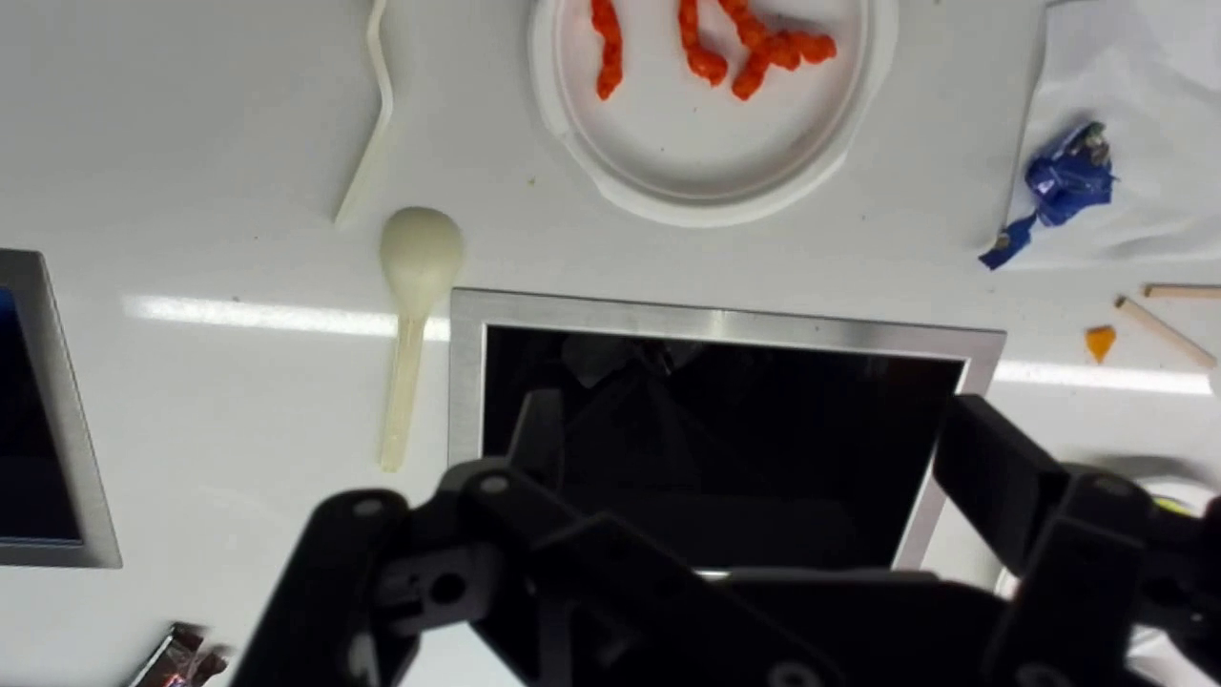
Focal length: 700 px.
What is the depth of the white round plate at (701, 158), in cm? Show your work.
True size ≈ 14.4 cm
Edges: (541, 113), (864, 113)
Size in pixels = 864 - 541 = 323 px
Depth = focal length * true size / size in pixels = 700 * 14.4 / 323 = 31.2 cm
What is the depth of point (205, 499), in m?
0.39
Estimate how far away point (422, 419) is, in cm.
37.2
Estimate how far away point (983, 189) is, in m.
0.33
